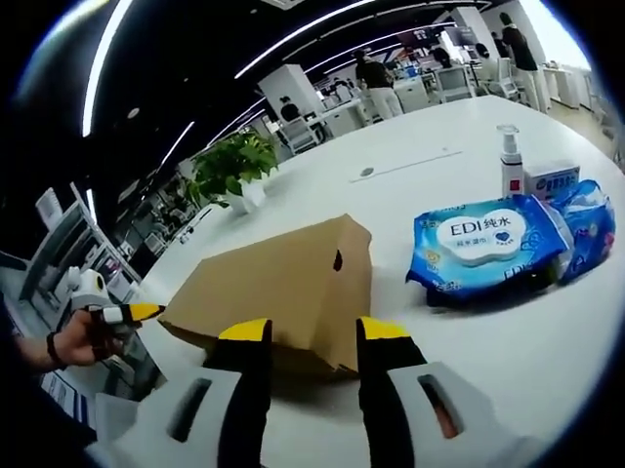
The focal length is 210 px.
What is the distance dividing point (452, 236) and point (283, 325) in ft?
0.607

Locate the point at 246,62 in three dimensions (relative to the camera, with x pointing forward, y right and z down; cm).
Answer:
(301.6, -137.4, -346.0)

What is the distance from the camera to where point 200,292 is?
23.8 centimetres

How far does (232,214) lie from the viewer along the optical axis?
87.4 centimetres

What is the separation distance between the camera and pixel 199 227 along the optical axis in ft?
3.667

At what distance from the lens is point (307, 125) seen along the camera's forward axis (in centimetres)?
299.3

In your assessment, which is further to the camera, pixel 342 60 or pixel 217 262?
pixel 342 60

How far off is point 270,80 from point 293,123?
104.85 inches

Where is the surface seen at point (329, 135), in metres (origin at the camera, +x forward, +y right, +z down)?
(3.332, 0.283, -1.681)

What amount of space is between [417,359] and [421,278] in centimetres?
12.0

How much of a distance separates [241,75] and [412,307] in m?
5.001

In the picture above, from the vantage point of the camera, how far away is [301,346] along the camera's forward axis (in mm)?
114

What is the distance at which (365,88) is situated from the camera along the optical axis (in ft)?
7.144

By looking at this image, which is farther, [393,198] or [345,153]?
[345,153]

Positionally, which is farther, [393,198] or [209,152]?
[209,152]

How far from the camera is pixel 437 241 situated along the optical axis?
0.192m

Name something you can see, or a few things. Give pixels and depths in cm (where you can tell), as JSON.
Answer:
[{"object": "shoe box", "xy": [283, 292], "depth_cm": 15.5}, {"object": "blue wet-wipe pack", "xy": [496, 244]}, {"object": "white table", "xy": [547, 341]}, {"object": "small clear pump bottle", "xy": [509, 162]}]

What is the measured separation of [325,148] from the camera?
93.7 centimetres
